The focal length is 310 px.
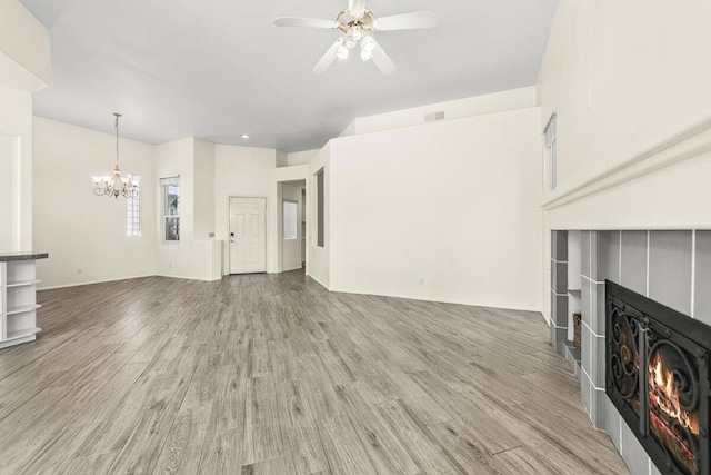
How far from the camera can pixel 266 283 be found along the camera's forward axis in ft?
22.6

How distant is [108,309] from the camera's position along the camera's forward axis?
4543 mm

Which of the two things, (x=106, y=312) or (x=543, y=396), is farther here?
(x=106, y=312)

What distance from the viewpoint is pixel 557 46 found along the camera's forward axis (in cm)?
296

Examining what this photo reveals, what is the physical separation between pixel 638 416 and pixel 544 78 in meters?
3.78

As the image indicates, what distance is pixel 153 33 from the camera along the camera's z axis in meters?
3.37

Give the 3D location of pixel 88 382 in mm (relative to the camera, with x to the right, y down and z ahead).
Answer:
(-2040, 1103, 2342)

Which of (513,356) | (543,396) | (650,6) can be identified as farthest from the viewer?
(513,356)

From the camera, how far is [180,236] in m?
7.56

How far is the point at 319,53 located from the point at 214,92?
206cm

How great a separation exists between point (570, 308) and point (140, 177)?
8.94 meters

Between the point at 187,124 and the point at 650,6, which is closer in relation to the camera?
the point at 650,6

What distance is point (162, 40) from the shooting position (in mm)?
3492

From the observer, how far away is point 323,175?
6605 millimetres

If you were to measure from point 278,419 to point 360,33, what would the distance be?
10.3ft

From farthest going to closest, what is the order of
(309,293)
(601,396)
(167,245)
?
(167,245) > (309,293) > (601,396)

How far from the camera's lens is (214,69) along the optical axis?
13.6 feet

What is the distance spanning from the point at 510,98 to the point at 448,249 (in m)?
2.59

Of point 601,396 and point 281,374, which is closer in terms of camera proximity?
point 601,396

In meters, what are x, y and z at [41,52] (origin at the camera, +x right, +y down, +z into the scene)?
(-3.25, -1.91, 3.18)

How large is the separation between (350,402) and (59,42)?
16.3 feet

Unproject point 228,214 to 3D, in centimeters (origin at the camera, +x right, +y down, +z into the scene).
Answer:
(-333, -61, 803)

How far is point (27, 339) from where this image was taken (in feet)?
10.4
